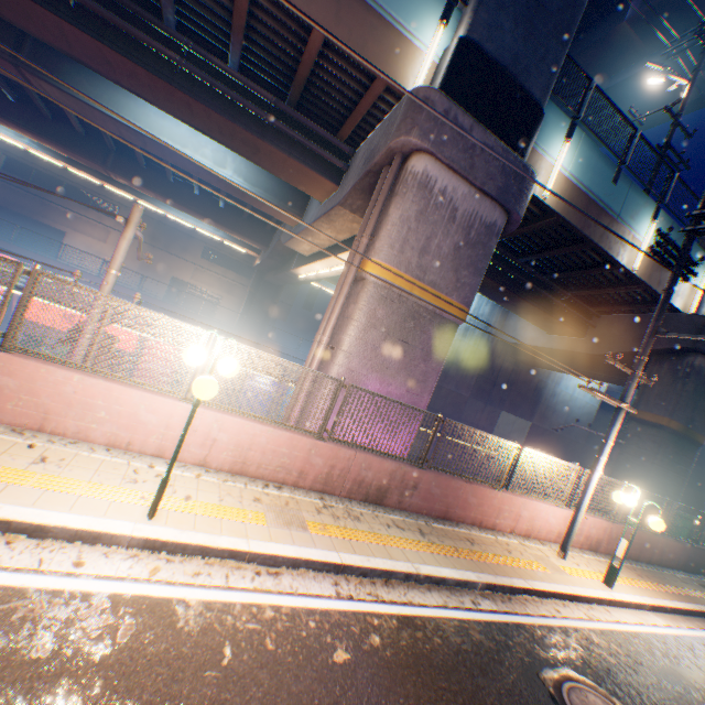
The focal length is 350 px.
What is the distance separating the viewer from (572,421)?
85.4ft

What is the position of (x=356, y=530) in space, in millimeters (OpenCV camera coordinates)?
(67, 3073, 6090)

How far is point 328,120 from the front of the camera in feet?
36.6

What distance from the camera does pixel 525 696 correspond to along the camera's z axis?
13.9 feet

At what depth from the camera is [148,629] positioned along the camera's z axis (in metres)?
3.21

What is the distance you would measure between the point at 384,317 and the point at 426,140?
4.25m

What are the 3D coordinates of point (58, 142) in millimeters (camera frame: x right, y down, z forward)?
(-18205, -13013, 21859)

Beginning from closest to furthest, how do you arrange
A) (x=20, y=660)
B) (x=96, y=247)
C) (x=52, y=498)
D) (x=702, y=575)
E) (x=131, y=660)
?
(x=20, y=660), (x=131, y=660), (x=52, y=498), (x=702, y=575), (x=96, y=247)

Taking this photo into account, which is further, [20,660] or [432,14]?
[432,14]

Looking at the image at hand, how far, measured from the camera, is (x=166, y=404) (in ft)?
18.7

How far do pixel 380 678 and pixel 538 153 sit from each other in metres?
12.7

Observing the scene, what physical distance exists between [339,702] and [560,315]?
56.8ft

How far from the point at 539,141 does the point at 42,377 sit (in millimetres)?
13101

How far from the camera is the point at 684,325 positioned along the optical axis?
45.7ft

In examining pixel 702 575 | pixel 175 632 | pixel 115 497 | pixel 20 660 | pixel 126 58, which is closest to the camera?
pixel 20 660

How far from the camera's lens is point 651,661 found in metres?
6.16

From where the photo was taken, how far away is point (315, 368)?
8.66 m

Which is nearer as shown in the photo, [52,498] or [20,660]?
[20,660]

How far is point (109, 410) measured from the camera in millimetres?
5422

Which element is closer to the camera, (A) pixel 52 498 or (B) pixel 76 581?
(B) pixel 76 581

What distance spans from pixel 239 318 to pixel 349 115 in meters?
29.1

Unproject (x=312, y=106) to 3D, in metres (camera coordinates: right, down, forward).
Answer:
(-1.24, -7.62, 10.91)

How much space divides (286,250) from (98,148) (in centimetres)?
1334
